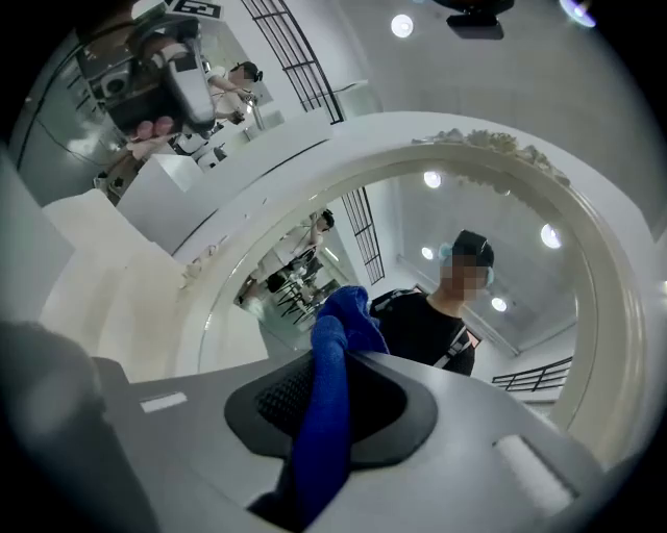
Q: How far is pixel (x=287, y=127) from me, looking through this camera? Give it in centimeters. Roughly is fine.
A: 83 centimeters
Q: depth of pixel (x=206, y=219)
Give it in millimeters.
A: 940 millimeters
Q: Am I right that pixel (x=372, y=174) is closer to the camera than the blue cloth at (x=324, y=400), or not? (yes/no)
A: No
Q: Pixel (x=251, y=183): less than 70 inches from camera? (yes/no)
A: Yes
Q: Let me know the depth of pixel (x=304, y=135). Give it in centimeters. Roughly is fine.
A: 91 centimeters
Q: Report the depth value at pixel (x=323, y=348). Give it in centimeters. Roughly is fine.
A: 10 centimeters
